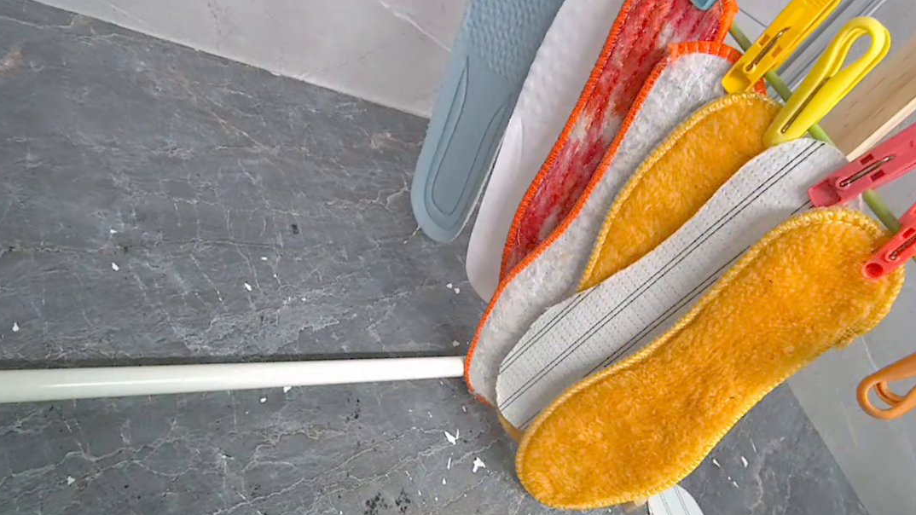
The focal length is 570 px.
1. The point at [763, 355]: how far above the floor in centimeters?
Its height is 18.0 cm.
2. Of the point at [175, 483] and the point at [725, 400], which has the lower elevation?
It's the point at [175, 483].
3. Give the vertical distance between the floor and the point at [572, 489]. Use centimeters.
Its height is 4.0 cm.
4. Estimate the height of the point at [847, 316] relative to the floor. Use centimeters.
It's 21.6 cm up.
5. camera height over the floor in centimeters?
The camera is at 29.4 cm.
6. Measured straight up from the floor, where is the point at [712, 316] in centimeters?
Its height is 17.7 cm.
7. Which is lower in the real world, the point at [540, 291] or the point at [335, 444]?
The point at [335, 444] is lower.
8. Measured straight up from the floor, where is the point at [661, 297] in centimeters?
It's 15.8 cm up.
